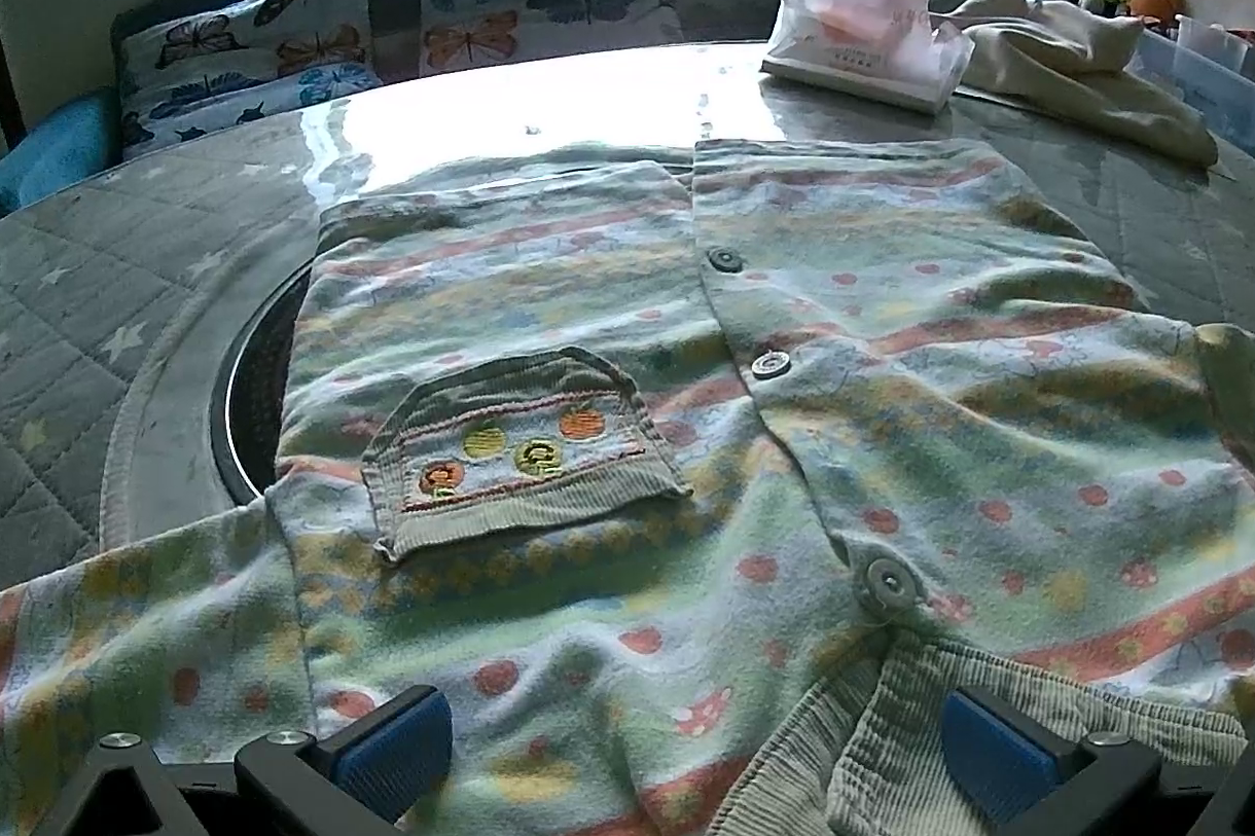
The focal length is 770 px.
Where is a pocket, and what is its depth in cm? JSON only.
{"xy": [514, 462], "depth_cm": 20.9}
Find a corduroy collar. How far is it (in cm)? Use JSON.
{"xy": [859, 775], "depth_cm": 13.6}
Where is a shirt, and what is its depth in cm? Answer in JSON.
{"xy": [653, 446], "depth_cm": 21.5}
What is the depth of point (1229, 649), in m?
0.16
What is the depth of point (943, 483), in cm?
19.6
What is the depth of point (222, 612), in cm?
16.0
